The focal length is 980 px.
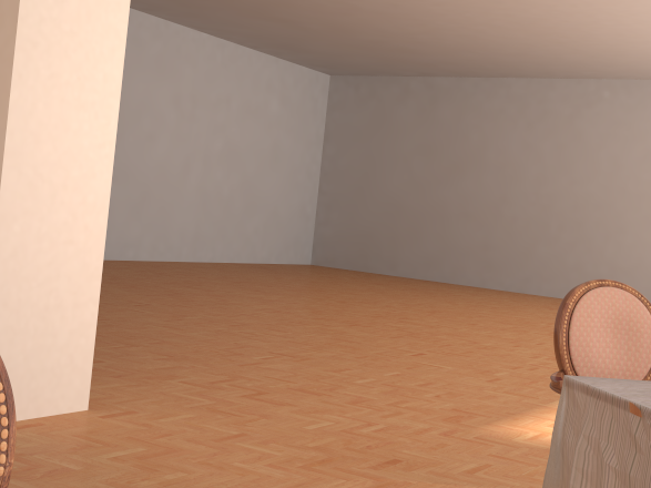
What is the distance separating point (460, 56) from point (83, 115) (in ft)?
42.3

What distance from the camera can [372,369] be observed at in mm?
6983

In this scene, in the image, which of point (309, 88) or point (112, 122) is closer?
point (112, 122)

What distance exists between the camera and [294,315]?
1012 centimetres

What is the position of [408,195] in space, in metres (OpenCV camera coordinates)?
(1.65, -0.96, 19.53)

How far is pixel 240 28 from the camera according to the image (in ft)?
53.1

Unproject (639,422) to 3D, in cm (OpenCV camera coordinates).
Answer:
(75, 42, 235)

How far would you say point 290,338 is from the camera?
8.22m

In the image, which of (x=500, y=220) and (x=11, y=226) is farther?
(x=500, y=220)

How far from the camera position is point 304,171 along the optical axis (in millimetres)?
20112

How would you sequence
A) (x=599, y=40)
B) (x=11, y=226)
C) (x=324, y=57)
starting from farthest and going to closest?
(x=324, y=57), (x=599, y=40), (x=11, y=226)

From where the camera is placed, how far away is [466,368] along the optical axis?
753cm

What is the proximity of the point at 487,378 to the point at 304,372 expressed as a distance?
1.42 m

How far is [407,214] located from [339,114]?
264 centimetres

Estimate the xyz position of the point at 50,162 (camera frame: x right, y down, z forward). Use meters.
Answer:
(-1.23, -0.37, 4.40)

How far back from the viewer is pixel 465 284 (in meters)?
18.8

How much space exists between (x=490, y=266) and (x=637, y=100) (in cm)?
401

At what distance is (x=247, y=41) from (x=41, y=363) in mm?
13588

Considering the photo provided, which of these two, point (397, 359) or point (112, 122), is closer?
point (112, 122)

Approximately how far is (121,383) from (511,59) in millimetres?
12415

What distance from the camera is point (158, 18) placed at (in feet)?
52.4

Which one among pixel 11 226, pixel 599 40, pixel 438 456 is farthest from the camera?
pixel 599 40

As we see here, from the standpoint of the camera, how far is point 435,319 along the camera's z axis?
11.2 m
